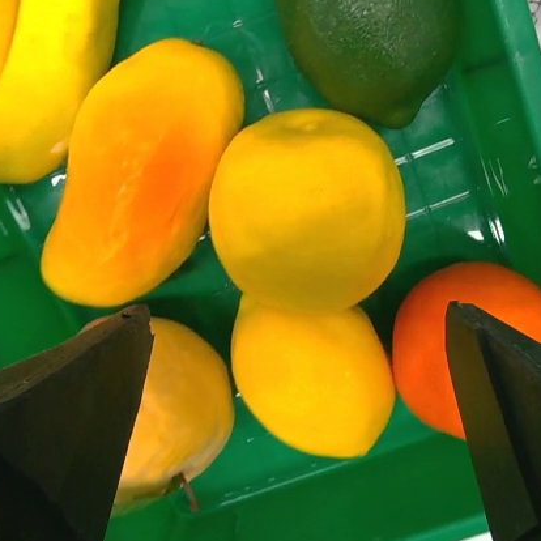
- in the image, relative to the lemon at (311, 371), is the orange fruit at (494, 289) left or right?
- right
- Horizontal direction for moving the green tray at (482, 156) to the lemon? (left/right)
- left
- Considering only the image's vertical axis, to reach the lemon, which way does the orange fruit at (494, 289) need to move?
- down
- in the photo, does the orange fruit at (494, 289) have to go down or up to get to the green tray at (482, 156)?
- up
- If the gripper moves 180 mm straight forward, do its fingertips overshoot the position level with the green tray at (482, 156)? Reply YES or NO.
- YES
